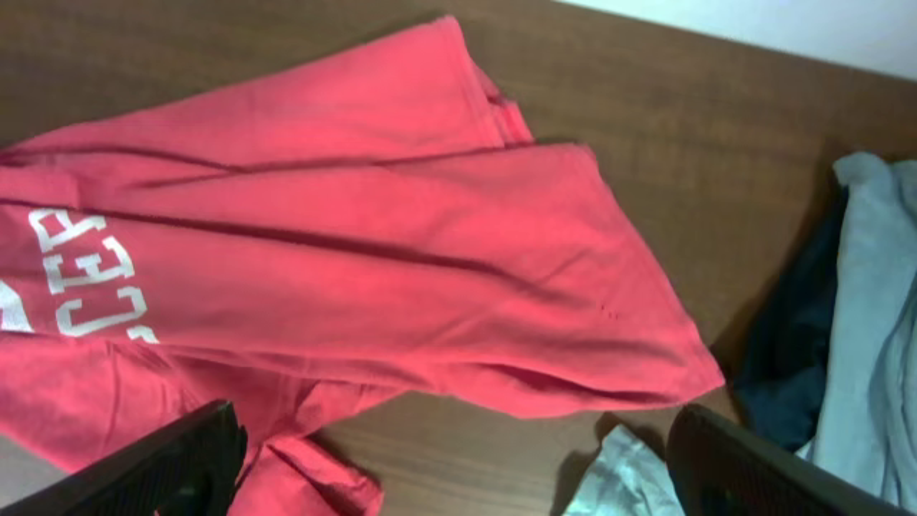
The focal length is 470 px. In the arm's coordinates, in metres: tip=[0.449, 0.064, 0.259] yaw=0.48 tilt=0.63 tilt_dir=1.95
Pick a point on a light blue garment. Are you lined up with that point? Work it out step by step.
Light blue garment: pixel (625, 488)
Going straight down, the gripper lands at: (427, 371)
Offset right in the image ~ 0.142 m
Offset up in the image ~ -0.081 m
Image right, in the arm's axes = (cos(yaw), sin(yaw)) = (cos(0.48), sin(0.48)) = (0.887, 0.462)
Image up, in the arm's axes = (-sin(yaw), cos(yaw)) = (-0.462, 0.887)
Move = offset right * image right + offset up * image up = 0.142 * (0.887, 0.462) + (-0.081) * (-0.462, 0.887) = (0.163, -0.006) m
Target = tip + move = (0.449, 0.064) + (0.163, -0.006) = (0.612, 0.058) m
Length of the move = sqrt(0.163**2 + (-0.006)**2) = 0.163 m
Lined up (within 0.02 m)? 0.163 >= 0.02, so no
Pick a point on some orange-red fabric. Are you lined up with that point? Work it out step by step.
Orange-red fabric: pixel (304, 244)
Going straight down, the gripper lands at: (427, 371)
Offset right in the image ~ -0.100 m
Offset up in the image ~ 0.096 m
Image right, in the arm's axes = (cos(yaw), sin(yaw)) = (cos(0.48), sin(0.48)) = (0.887, 0.462)
Image up, in the arm's axes = (-sin(yaw), cos(yaw)) = (-0.462, 0.887)
Move = offset right * image right + offset up * image up = -0.100 * (0.887, 0.462) + 0.096 * (-0.462, 0.887) = (-0.133, 0.039) m
Target = tip + move = (0.449, 0.064) + (-0.133, 0.039) = (0.316, 0.103) m
Length of the move = sqrt((-0.133)**2 + 0.039**2) = 0.139 m
Lined up (within 0.02 m)? 0.139 >= 0.02, so no
